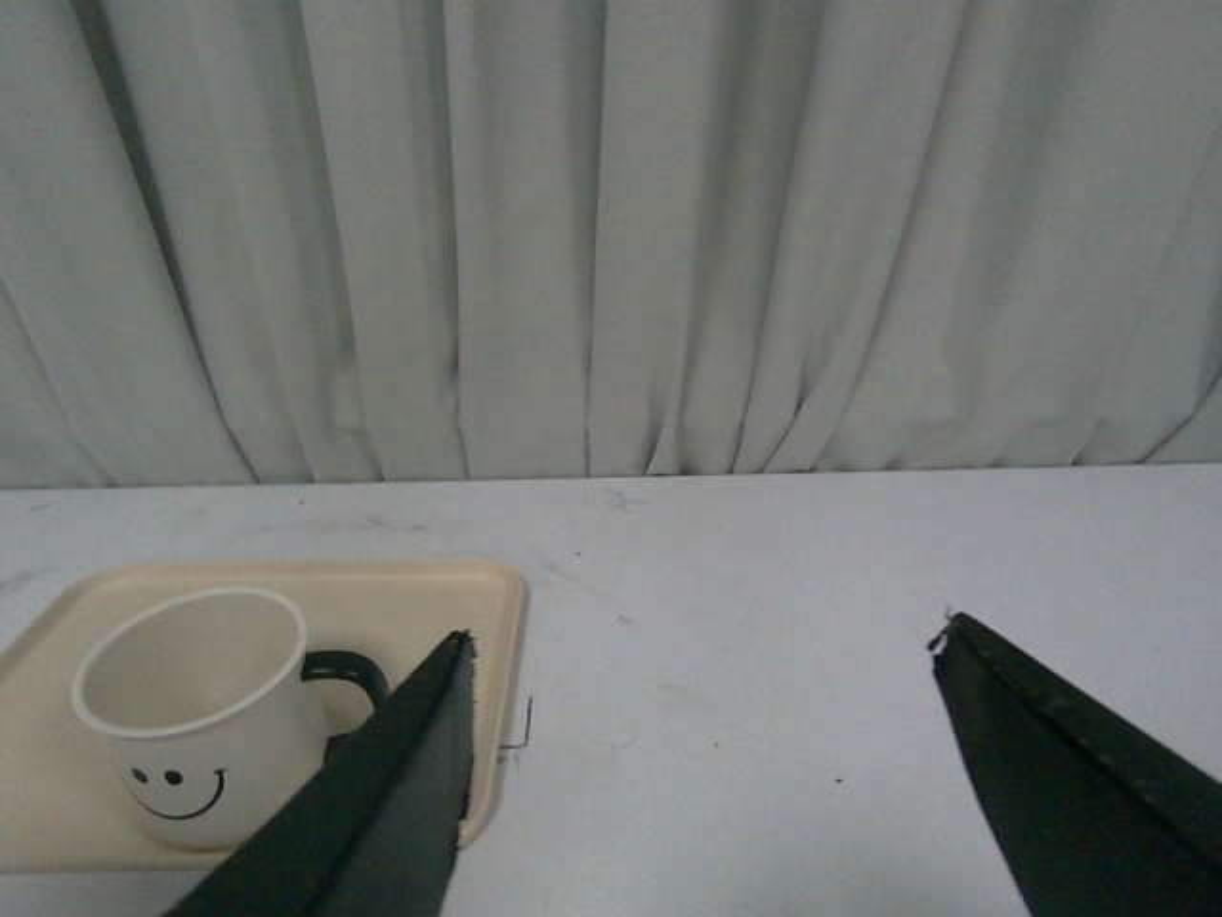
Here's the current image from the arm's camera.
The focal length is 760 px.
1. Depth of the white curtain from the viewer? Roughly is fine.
51 centimetres.
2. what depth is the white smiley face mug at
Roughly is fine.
37 centimetres.
